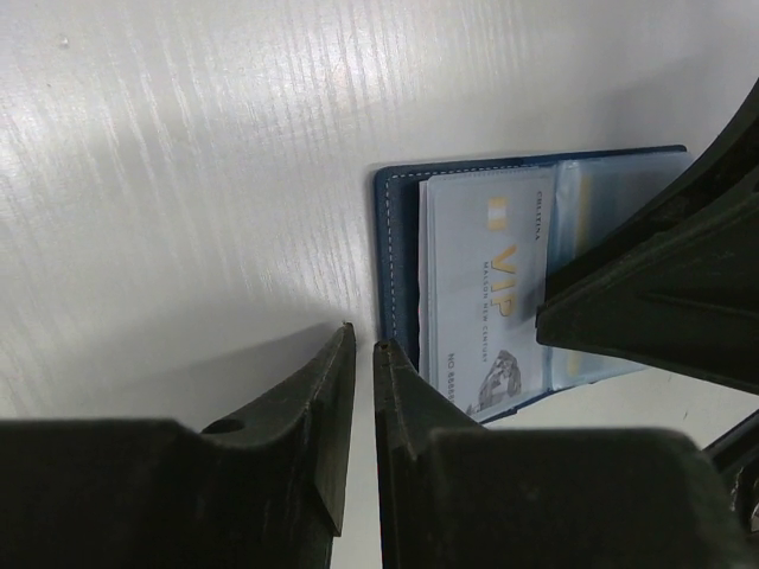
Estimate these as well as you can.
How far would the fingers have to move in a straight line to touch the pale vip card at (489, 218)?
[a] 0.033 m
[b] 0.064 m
[b]
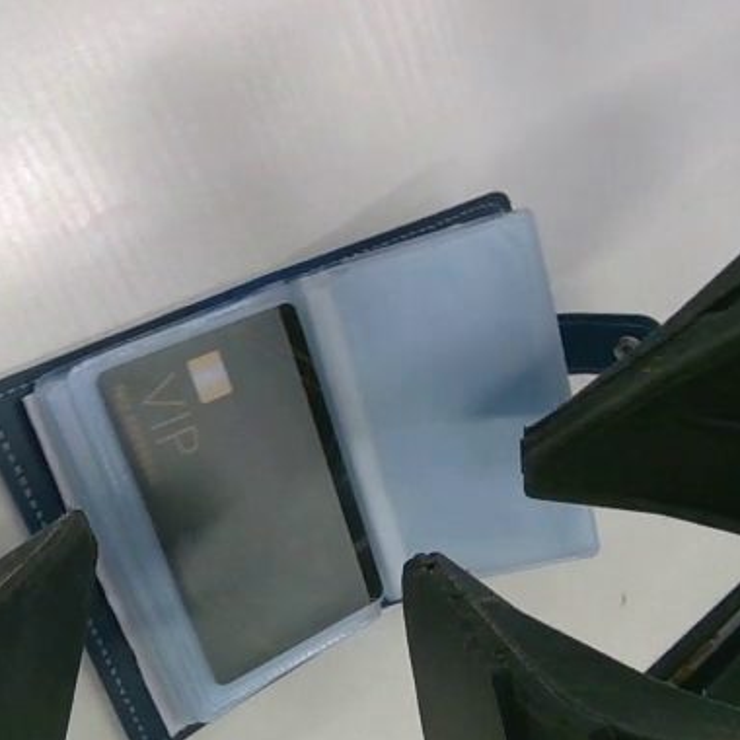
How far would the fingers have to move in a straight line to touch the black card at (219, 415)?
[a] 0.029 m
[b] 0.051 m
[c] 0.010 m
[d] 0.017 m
[b]
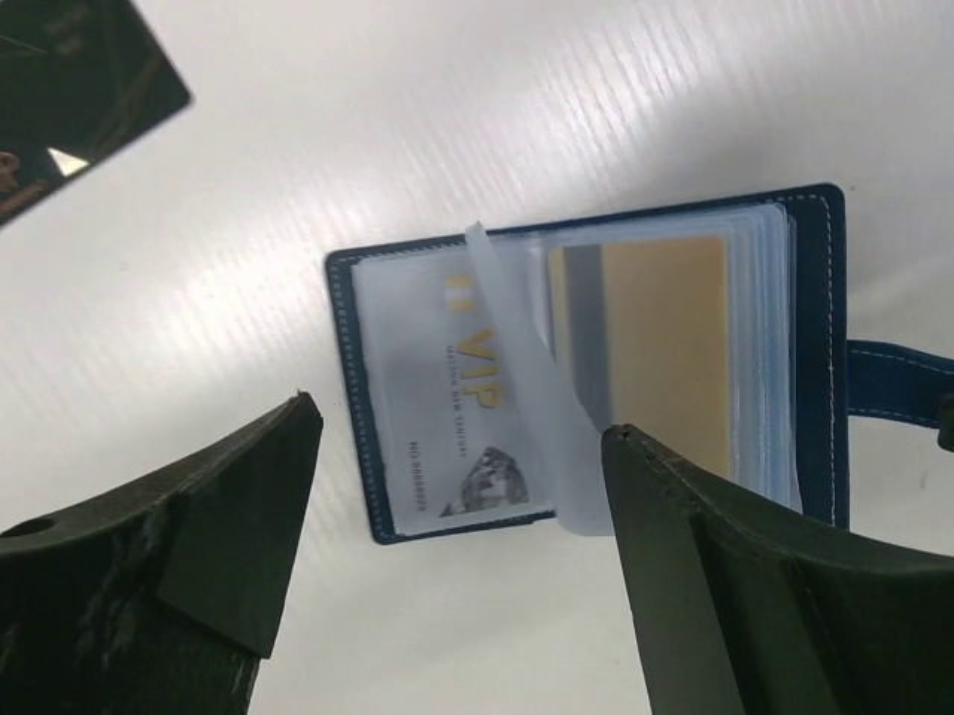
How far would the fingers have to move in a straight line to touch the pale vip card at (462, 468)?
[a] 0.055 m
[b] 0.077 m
[a]
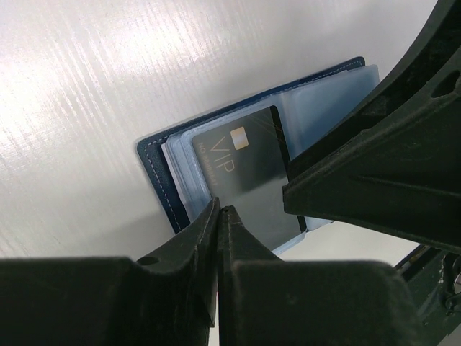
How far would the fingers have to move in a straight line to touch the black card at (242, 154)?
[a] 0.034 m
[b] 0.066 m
[a]
